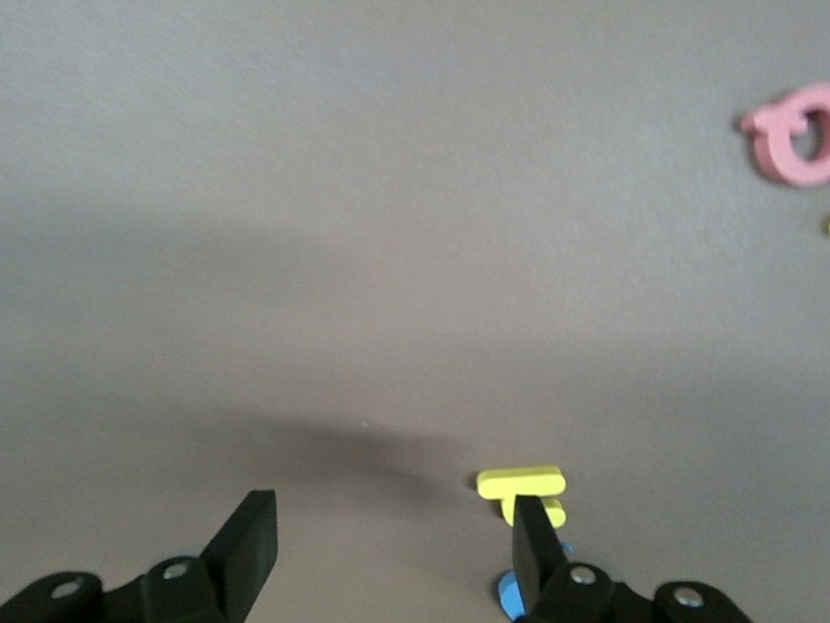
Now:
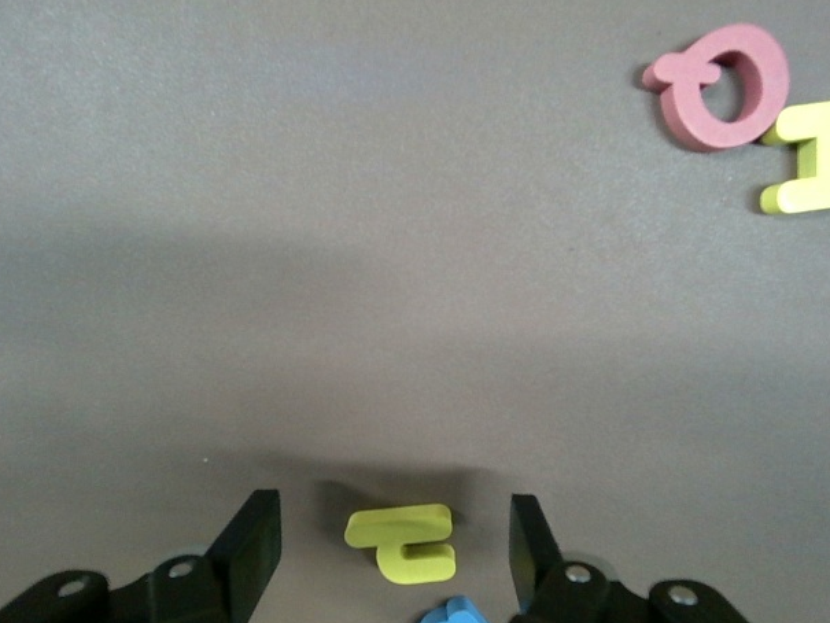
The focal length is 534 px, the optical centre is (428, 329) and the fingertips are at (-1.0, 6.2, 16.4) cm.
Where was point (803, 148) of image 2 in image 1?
out of view
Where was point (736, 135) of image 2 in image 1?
[815, 175]
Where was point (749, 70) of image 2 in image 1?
out of view
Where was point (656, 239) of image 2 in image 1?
[741, 253]
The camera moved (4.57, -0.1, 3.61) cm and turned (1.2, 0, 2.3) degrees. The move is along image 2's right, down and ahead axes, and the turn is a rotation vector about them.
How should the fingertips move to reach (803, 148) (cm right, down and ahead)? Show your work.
Match in image 1: out of view, so can't triangulate
Depth ≈ 15.4 cm
Right of the camera ≈ 11.0 cm
Down from the camera ≈ -5.3 cm
From the fingertips = (right, down, depth) - fingertips = (11.0, -5.3, 15.4) - (-1.0, 6.2, 16.4) = (12.0, -11.5, -1.0) cm
If I closed now, would that point be between the fingertips? no
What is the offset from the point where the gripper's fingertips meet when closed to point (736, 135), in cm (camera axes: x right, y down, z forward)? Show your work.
Match in image 1: (815, 175)
Lens distortion: small
Corrected for the turn = (815, 175) rotated by (-1.2, 0, -2.3) degrees = (806, 172)
Shift in x = 806 - 736 = 70 px
Pixels from centre = 806 - 428 = 378 px
Depth = (focal length * move right - pixels from centre * move ahead) / shift = (534 * 4.57 - 378 * 3.61) / 70 = (2440.38 - 1364.58) / 70 = 1075.8 / 70 = 15.4 cm
Right of the camera ≈ 9.0 cm
Down from the camera ≈ -5.7 cm
From the fingertips = (right, down, depth) - fingertips = (9.0, -5.7, 15.4) - (-1.0, 6.2, 16.4) = (10.0, -11.9, -1.0) cm
If I closed now, would that point be between the fingertips? no
